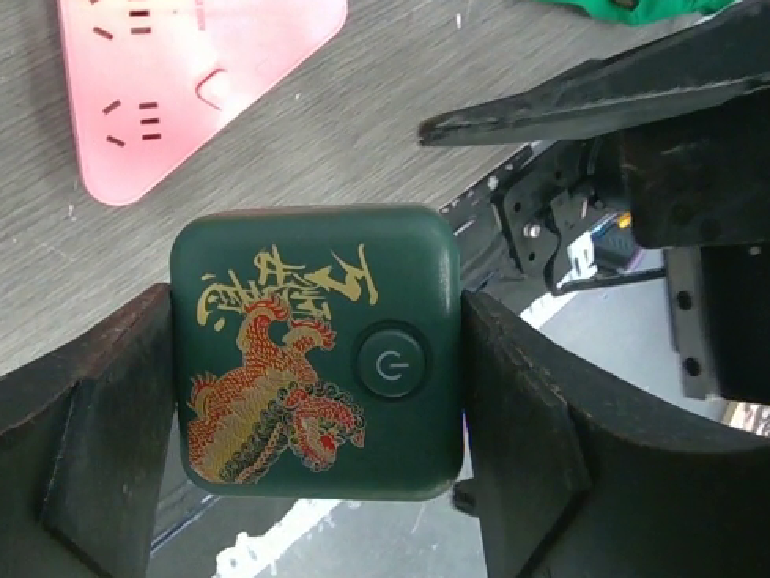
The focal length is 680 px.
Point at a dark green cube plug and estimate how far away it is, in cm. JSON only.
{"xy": [315, 290], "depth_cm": 12.7}
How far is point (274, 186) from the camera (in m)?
0.349
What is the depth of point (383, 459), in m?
0.125
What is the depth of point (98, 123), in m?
0.263
